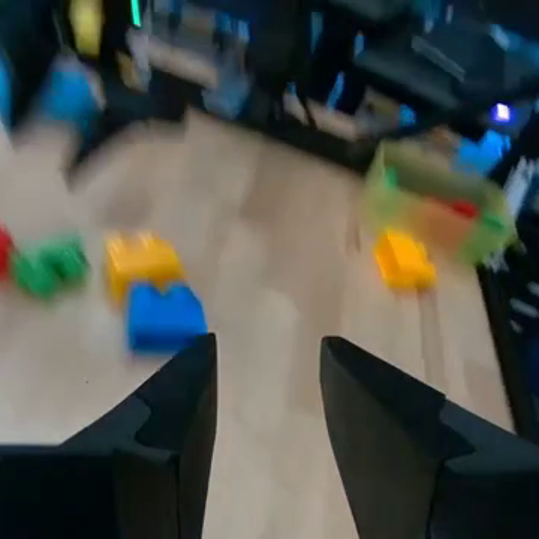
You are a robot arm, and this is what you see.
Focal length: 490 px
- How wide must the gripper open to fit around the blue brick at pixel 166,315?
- My estimate is 65 millimetres.
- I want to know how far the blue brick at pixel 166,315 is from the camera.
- It's 413 millimetres away.
